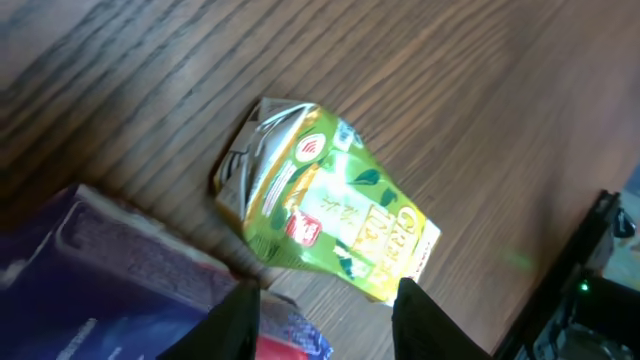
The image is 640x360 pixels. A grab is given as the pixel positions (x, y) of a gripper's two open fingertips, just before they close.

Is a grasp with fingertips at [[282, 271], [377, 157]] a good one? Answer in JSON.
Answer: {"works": true}

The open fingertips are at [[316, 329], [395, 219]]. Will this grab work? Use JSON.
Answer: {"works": false, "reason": "finger_hits_object"}

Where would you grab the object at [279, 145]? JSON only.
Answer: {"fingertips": [[286, 274], [371, 137]]}

